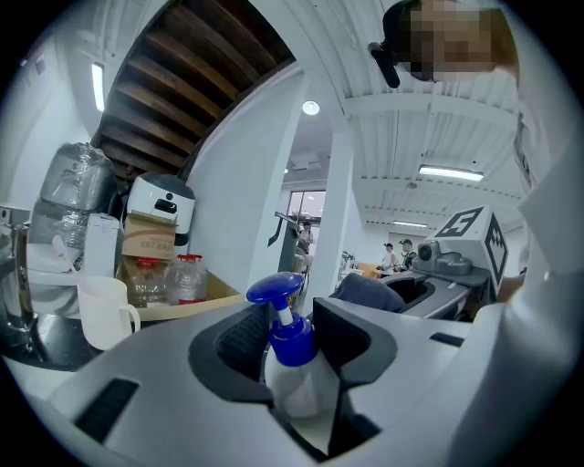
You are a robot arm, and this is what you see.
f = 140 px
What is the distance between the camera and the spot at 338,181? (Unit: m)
Depth: 1.428 m.
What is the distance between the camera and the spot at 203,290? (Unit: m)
Depth: 0.765 m.
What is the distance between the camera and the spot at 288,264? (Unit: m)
Depth: 1.376 m.
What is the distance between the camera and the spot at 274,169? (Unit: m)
Depth: 0.733 m.
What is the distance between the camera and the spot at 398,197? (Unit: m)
Depth: 3.177 m.
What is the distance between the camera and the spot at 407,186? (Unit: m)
Depth: 2.030 m.
